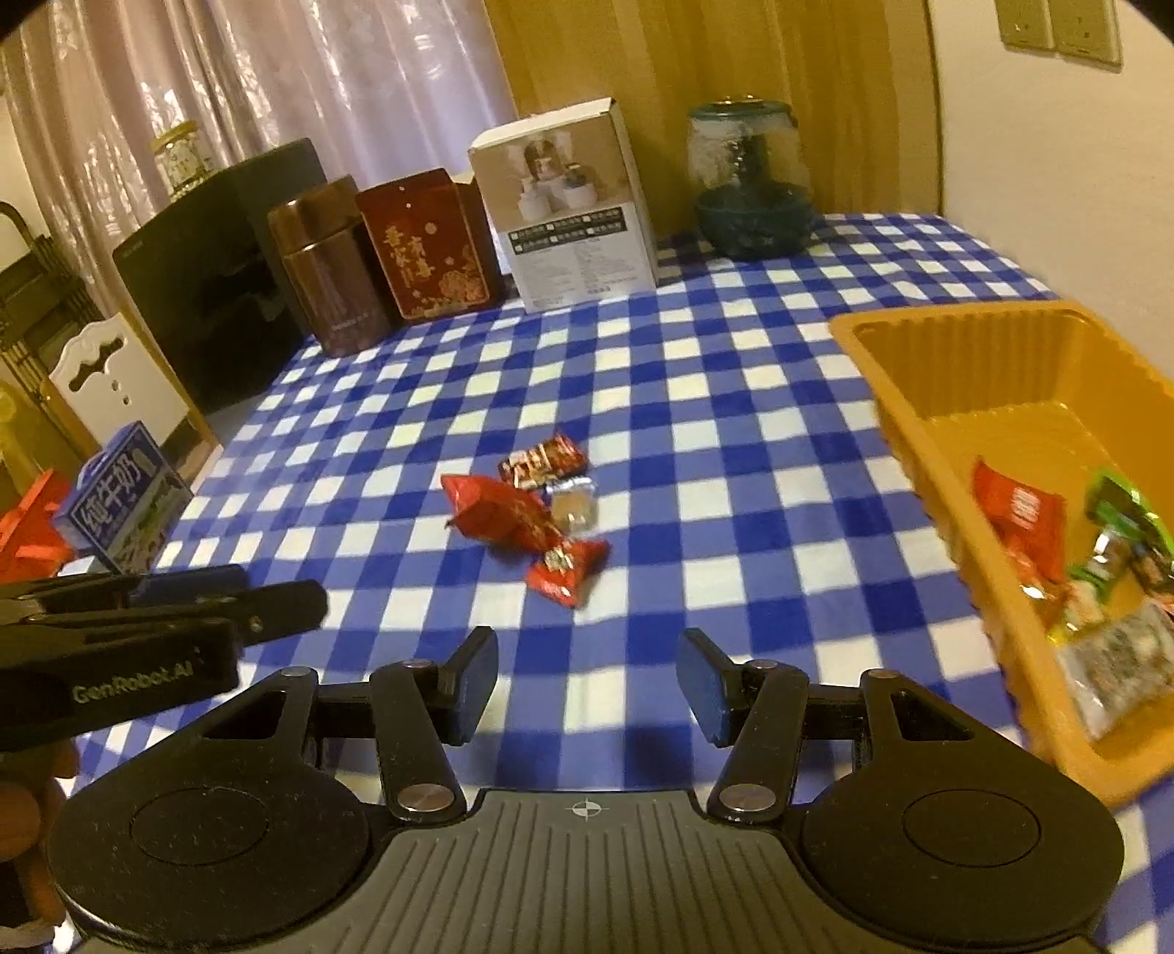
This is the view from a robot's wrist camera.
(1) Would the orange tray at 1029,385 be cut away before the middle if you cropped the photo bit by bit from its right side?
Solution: yes
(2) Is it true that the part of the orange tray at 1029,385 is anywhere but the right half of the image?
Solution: no
